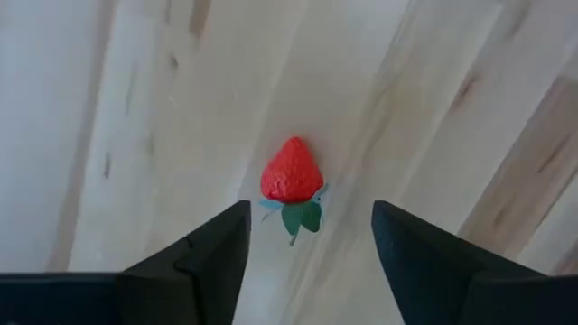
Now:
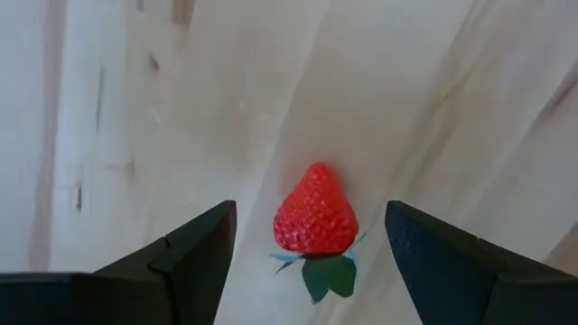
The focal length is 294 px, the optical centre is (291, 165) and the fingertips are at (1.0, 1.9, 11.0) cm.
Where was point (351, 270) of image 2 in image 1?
[317, 212]
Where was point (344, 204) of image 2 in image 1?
[313, 165]
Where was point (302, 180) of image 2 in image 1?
[282, 149]
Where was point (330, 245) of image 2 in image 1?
[302, 192]
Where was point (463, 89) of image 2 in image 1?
[397, 85]
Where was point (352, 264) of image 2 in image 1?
[318, 207]
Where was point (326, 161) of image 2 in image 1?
[300, 135]
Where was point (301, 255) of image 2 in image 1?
[281, 201]
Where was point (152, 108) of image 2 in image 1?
[170, 97]
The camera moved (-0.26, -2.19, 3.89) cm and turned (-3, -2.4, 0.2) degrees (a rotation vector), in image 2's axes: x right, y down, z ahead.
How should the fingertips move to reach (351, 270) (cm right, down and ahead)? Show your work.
In image 1: (317, 212)
Lens distortion: small
Without the rotation = (317, 212) rotated by (3, 2.4, -0.2) degrees = (329, 196)
Shift in y = 196 - 270 = -74 px
Pixels from centre = 196 - 165 = 31 px
Depth = (focal length × move down - pixels from centre × move ahead) / shift = (294 × (-2.19) - 31 × 3.89) / (-74) = (-643.86 - 120.59) / (-74) = -764.45 / (-74) = 10.3 cm
Right of the camera = (x - centre x) × depth / focal length = (351 - 291) × 10.3 / 294 = 2.1 cm
Down from the camera = (y - centre y) × depth / focal length = (270 - 165) × 10.3 / 294 = 3.7 cm
Offset = (right, down, depth) - fingertips = (2.1, 3.7, 10.3) - (1.0, 1.9, 11.0) = (1.1, 1.8, -0.7) cm
Between the fingers? maybe
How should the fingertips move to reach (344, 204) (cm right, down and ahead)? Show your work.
In image 1: (313, 165)
Lens distortion: small
Without the rotation = (313, 165) rotated by (3, 2.4, -0.2) degrees = (325, 149)
Shift in y = 149 - 204 = -55 px
Pixels from centre = 149 - 165 = -16 px
Depth = (focal length × move down - pixels from centre × move ahead) / shift = (294 × (-2.19) - (-16) × 3.89) / (-55) = (-643.86 - (-62.24)) / (-55) = -581.62 / (-55) = 10.6 cm
Right of the camera = (x - centre x) × depth / focal length = (344 - 291) × 10.6 / 294 = 1.9 cm
Down from the camera = (y - centre y) × depth / focal length = (204 - 165) × 10.6 / 294 = 1.4 cm
Offset = (right, down, depth) - fingertips = (1.9, 1.4, 10.6) - (1.0, 1.9, 11.0) = (0.9, -0.5, -0.4) cm
Between the fingers? yes
